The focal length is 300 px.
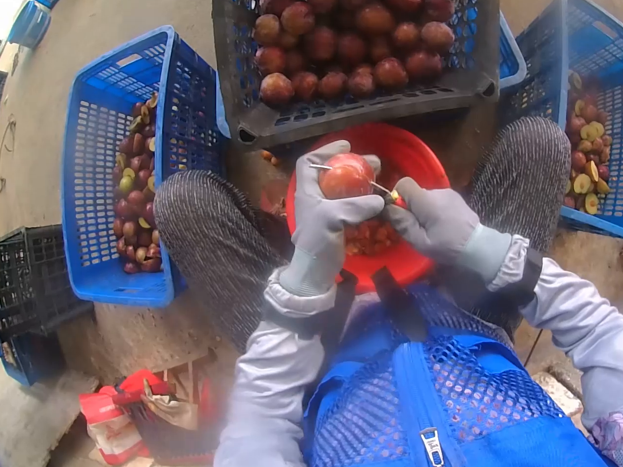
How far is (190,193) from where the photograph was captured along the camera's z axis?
0.322m

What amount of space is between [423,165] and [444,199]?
24.1 cm

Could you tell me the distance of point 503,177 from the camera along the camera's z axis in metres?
0.299

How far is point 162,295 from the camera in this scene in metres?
0.519

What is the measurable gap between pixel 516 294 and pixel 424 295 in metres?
0.125

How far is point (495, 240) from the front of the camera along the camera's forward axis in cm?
26.6

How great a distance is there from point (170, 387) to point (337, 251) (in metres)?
0.617

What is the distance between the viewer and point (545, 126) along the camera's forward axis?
25.6 centimetres

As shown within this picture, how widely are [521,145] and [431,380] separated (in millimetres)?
280

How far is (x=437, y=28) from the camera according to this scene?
346 millimetres

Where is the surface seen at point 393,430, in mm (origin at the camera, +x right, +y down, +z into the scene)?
(42, 121, 151)

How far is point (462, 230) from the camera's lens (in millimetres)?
266

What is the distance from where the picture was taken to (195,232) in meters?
0.324

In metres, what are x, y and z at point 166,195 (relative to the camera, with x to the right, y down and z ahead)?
(-0.170, -0.041, 0.318)

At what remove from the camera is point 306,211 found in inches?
10.68

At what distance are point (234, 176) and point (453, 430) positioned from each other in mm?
773

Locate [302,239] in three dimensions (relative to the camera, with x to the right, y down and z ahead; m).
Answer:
(-0.008, 0.006, 0.272)
